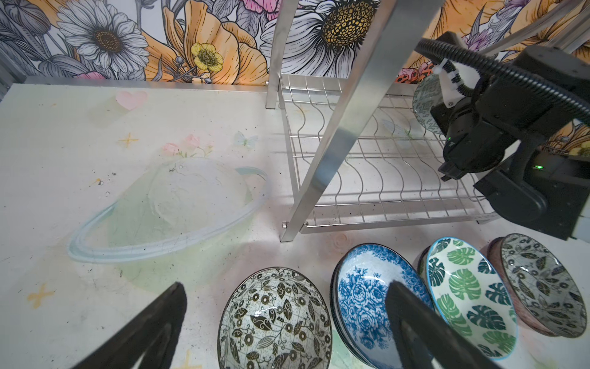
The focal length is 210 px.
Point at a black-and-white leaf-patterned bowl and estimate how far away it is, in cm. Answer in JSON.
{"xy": [275, 319], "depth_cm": 26.1}
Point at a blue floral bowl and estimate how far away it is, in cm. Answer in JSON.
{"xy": [360, 294], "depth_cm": 27.2}
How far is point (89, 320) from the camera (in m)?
0.23
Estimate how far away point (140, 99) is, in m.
0.40
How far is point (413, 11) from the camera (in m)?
0.08
